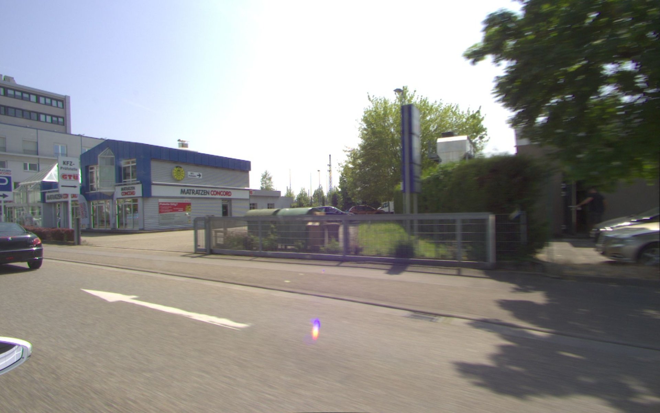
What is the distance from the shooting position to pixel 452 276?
717 cm

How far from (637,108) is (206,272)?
31.6 ft

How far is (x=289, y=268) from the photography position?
28.6ft

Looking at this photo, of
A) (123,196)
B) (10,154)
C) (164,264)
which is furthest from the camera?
(10,154)

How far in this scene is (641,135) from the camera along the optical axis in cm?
606

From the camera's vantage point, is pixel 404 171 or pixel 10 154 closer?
pixel 404 171

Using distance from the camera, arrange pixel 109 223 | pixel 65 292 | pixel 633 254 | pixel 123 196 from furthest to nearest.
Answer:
pixel 109 223 > pixel 123 196 > pixel 633 254 > pixel 65 292

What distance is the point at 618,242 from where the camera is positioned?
7.75 meters

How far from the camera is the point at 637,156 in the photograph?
605 centimetres

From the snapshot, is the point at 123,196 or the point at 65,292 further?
the point at 123,196

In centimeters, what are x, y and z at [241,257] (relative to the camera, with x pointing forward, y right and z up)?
(1088, -288, -137)

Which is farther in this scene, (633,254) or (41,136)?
(41,136)

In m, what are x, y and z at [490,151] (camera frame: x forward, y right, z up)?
(8.46, 4.02, 1.46)

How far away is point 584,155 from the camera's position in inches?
267

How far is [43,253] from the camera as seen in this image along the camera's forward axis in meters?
8.76

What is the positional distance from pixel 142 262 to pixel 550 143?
11.7m

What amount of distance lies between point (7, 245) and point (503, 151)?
1261cm

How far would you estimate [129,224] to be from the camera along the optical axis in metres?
27.5

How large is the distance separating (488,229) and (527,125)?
2753 mm

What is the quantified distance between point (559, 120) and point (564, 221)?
786cm

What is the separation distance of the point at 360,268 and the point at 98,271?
711cm

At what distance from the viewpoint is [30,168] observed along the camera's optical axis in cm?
5057

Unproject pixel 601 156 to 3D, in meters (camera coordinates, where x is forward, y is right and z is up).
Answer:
(6.13, 4.92, 0.98)
